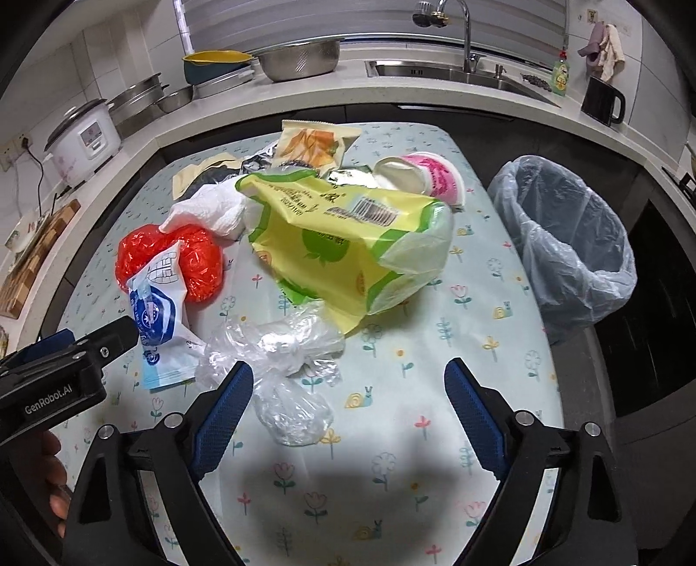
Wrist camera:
<question>Estimate the depth separation of the spot at (138, 193) relative to the spot at (183, 388). In mm, please. A rough figure will do.</question>
<answer>260 mm.</answer>
<question>depth check: the spot at (379, 167) beyond the yellow bag @ (339, 253)?</question>
<answer>Yes.</answer>
<question>Give me the depth of the spot at (253, 281). In mm, please. A rough figure will do.</question>
<answer>247 mm.</answer>
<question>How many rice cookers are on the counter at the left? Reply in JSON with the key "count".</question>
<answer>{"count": 1}</answer>
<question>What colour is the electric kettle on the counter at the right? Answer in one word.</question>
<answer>Black</answer>
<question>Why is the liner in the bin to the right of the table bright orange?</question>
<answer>The bin liner isn't orange; it's a pale, translucent bluish-grey.</answer>
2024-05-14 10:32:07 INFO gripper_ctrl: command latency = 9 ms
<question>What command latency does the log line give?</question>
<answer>The log line gives a command latency of 9 ms.</answer>
